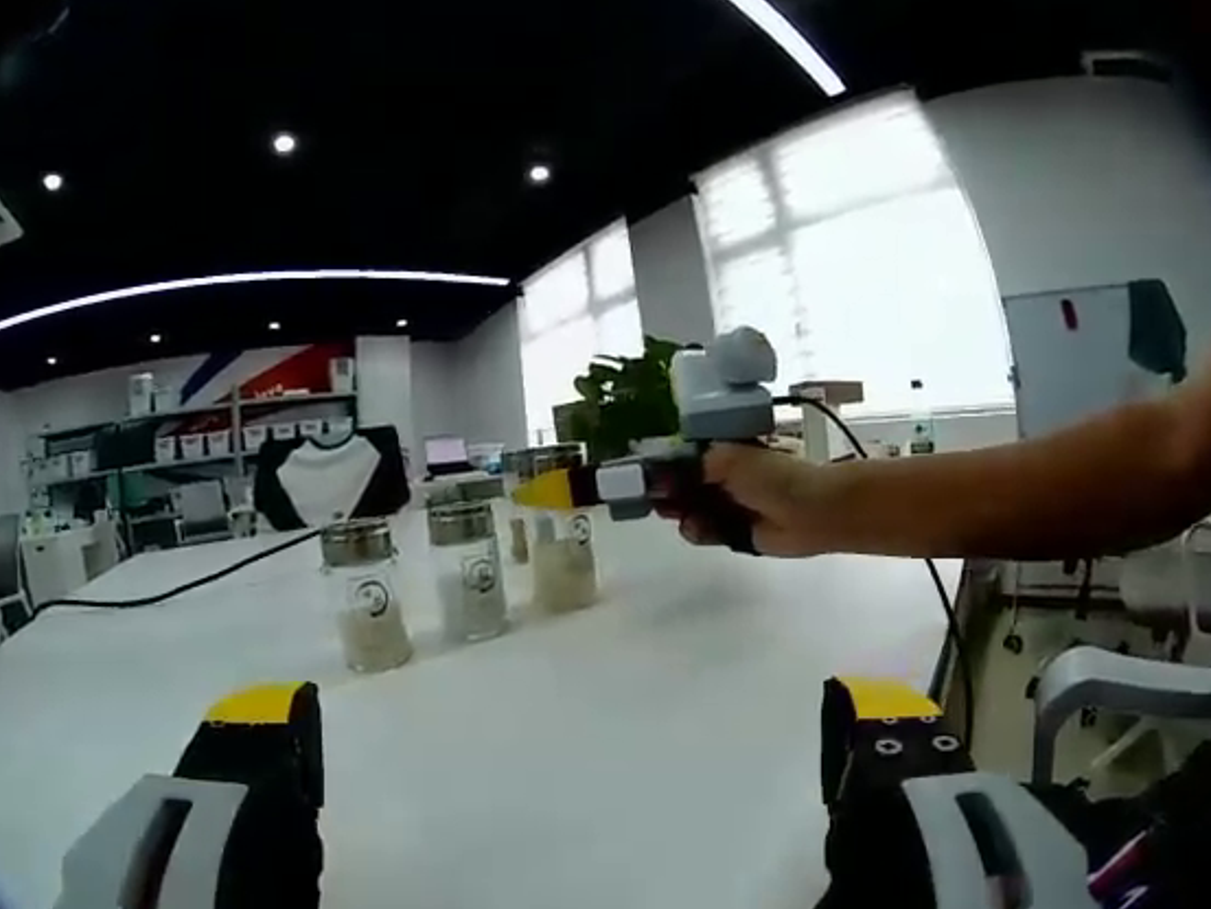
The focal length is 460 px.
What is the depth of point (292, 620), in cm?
33.1
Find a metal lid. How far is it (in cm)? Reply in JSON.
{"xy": [460, 522], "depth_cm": 28.4}
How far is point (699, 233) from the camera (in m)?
2.59
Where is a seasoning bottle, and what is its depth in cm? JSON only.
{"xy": [358, 553], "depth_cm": 23.8}
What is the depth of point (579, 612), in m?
0.33
